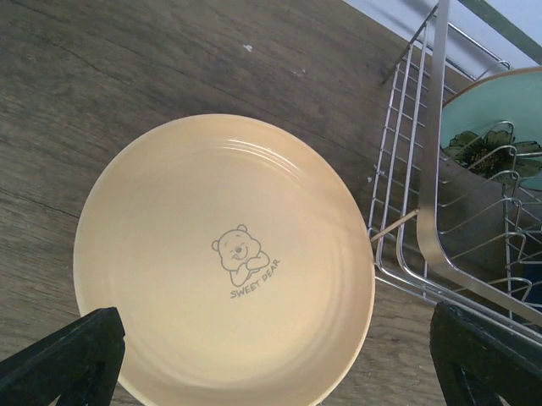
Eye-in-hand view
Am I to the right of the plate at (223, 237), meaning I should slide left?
yes
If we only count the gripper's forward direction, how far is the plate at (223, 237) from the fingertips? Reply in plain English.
About 0.130 meters, forward only.
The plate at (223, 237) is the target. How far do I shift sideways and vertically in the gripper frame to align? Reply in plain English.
The gripper should go 0.036 meters to the left and 0.046 meters down.
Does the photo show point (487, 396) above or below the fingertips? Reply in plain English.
In the photo, point (487, 396) is below the fingertips.
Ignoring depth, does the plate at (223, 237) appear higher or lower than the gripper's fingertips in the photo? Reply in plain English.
In the photo, the plate at (223, 237) appears higher than the gripper's fingertips.
